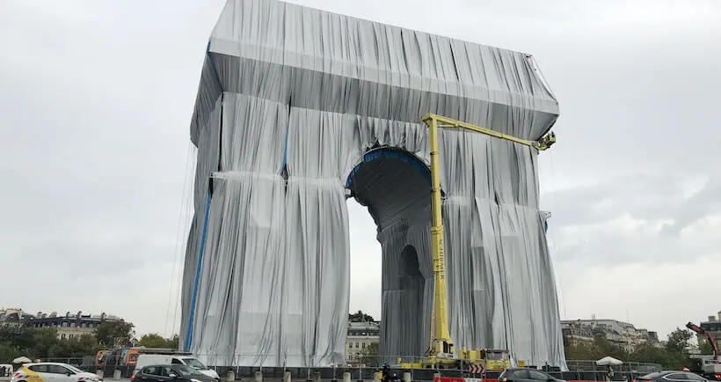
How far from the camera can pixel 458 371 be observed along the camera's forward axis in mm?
21297

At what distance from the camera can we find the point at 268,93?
26.9 meters

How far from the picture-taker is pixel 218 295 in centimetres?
2377

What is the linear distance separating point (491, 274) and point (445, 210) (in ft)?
12.1

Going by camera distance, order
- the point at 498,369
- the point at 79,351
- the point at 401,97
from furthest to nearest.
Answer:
the point at 79,351 > the point at 401,97 > the point at 498,369

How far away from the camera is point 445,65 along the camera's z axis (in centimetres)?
3056

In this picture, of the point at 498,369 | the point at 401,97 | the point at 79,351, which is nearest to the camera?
the point at 498,369

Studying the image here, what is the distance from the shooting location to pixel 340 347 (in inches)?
986

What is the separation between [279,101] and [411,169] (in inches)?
315

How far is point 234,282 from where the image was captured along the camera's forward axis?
2402 cm

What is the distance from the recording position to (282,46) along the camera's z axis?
27000 mm

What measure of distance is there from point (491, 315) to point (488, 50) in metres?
14.3

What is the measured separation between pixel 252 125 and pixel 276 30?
186 inches

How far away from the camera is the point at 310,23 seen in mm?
28688

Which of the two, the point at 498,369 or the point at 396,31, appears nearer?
the point at 498,369

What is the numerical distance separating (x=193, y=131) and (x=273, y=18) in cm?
875

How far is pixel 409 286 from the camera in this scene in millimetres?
34969

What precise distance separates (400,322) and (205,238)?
14025mm

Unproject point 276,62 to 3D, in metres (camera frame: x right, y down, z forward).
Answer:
(-3.72, -5.71, 26.52)

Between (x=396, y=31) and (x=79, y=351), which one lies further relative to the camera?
(x=79, y=351)

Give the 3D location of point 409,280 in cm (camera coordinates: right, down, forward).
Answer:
(285, 521, 3494)

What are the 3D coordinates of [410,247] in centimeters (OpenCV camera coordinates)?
(284, 324, 3416)

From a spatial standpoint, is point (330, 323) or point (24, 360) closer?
point (330, 323)
